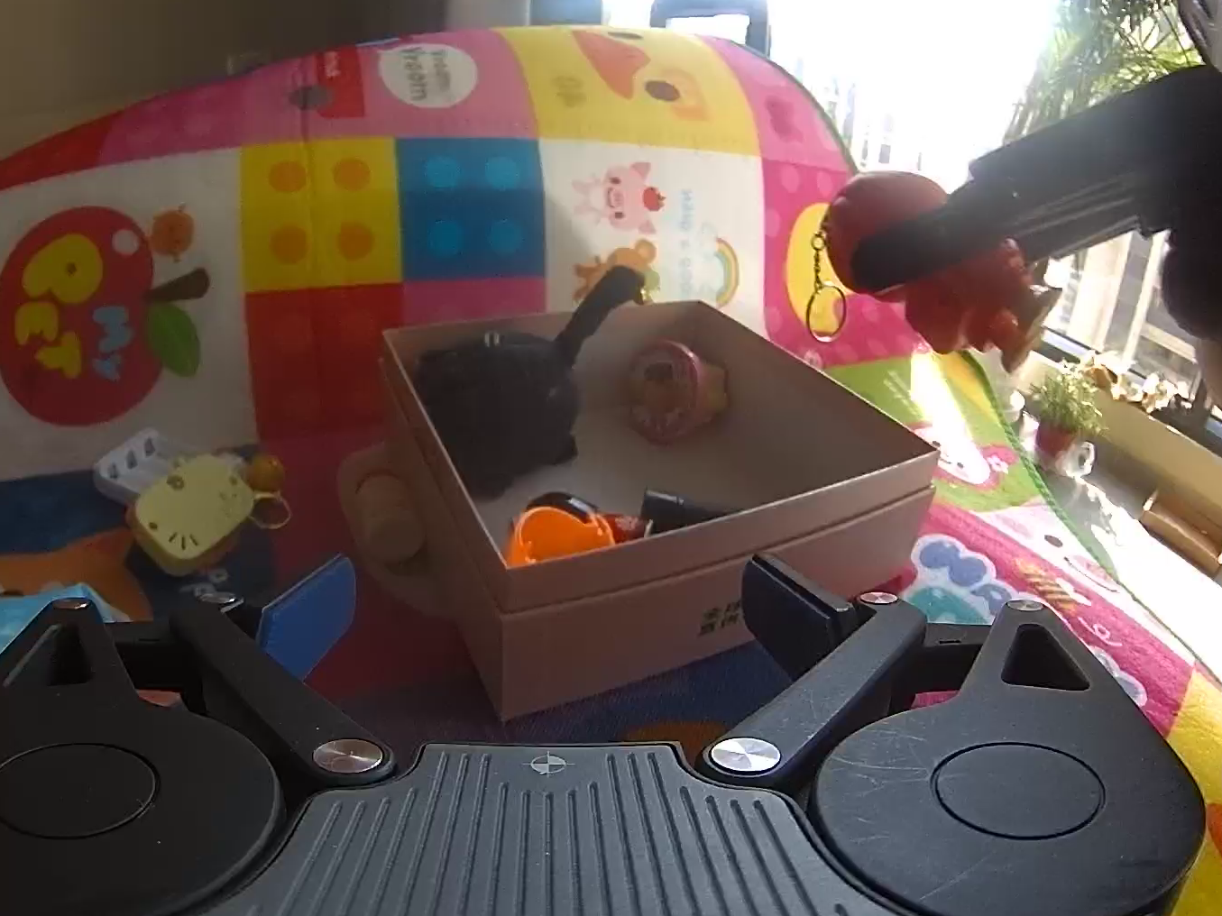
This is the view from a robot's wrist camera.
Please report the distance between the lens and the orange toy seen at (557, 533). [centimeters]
25 centimeters
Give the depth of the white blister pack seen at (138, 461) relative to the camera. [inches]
13 inches
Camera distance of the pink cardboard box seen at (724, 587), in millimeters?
218 millimeters
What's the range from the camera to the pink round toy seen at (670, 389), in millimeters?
370 millimeters
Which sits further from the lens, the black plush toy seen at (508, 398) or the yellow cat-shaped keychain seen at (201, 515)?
the black plush toy
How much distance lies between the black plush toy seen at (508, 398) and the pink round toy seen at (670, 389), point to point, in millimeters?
107 millimeters
